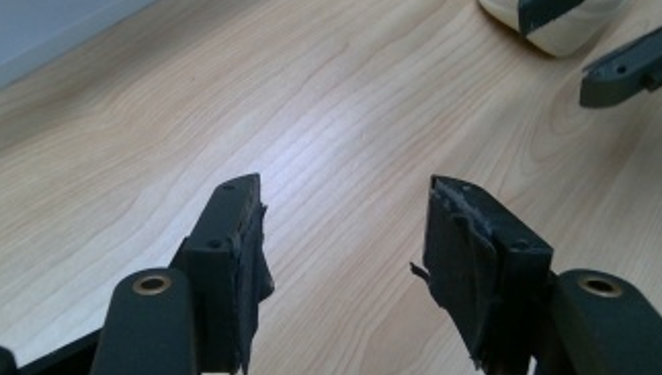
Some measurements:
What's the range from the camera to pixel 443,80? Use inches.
about 11.2 inches
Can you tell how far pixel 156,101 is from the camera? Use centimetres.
about 22.2 centimetres
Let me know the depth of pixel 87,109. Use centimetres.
about 20.9 centimetres
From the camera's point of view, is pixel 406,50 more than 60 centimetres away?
nope
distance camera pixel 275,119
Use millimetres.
about 237 millimetres
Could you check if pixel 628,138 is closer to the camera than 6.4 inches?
nope
